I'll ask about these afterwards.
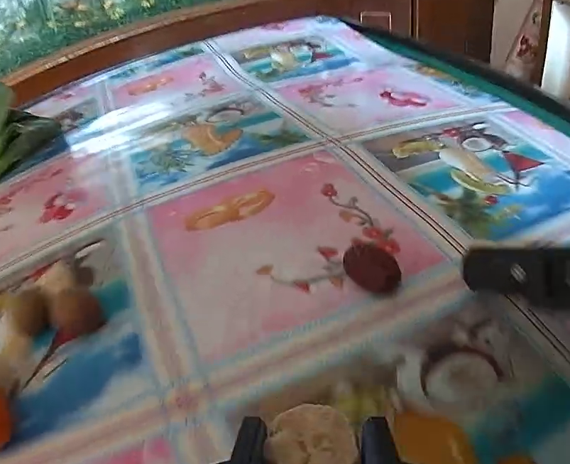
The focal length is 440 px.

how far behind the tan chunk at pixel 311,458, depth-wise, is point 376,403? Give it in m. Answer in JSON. {"value_m": 0.045}
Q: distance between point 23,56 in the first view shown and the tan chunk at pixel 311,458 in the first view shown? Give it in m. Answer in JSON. {"value_m": 1.323}
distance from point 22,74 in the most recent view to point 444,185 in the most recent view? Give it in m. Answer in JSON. {"value_m": 1.179}
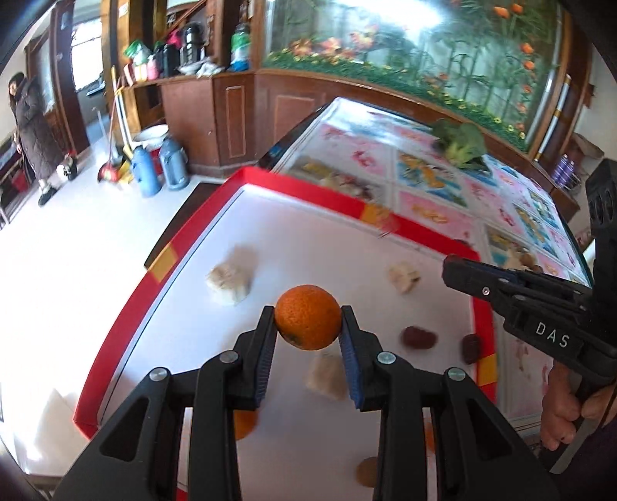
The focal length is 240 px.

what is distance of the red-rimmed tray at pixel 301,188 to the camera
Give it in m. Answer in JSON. {"value_m": 0.215}
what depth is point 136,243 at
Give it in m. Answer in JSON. {"value_m": 1.058}
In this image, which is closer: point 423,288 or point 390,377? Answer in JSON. {"value": "point 390,377"}
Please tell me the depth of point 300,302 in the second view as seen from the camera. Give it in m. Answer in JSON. {"value_m": 0.097}
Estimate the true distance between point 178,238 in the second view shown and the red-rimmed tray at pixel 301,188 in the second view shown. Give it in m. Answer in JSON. {"value_m": 0.119}
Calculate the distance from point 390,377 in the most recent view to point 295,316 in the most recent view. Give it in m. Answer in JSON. {"value_m": 0.046}
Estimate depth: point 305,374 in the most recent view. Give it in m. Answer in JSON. {"value_m": 0.133}
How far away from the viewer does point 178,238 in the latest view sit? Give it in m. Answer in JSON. {"value_m": 0.153}
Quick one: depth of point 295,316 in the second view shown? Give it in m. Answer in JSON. {"value_m": 0.094}
